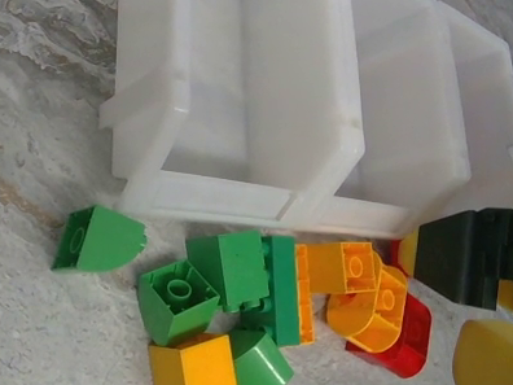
| the green curved brick at 102,239 left or right of hand | Left. |
| planar fingertip move to the orange lego at 194,380 | 0.0 inches left, 5.3 inches down. |
| the orange lego at 194,380 forward offset from the jaw tips along the tool axis | 4.4 inches. |
| the green curved brick at 102,239 approach depth from the fingertips | 5.1 inches. |
